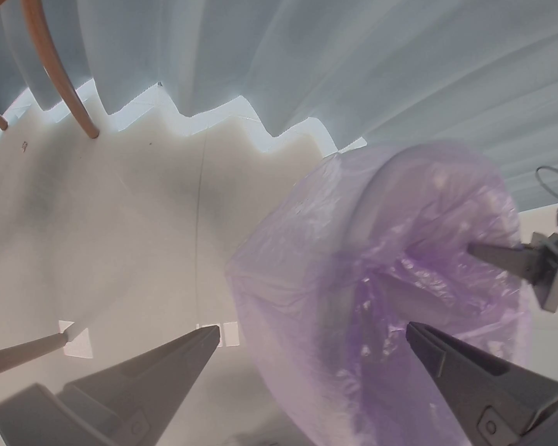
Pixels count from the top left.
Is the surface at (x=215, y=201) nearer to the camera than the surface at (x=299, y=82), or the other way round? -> surface at (x=299, y=82)
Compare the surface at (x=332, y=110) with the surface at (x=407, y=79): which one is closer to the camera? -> surface at (x=407, y=79)
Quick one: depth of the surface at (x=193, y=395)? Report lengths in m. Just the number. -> 0.356
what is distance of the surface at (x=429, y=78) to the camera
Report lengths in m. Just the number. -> 0.284
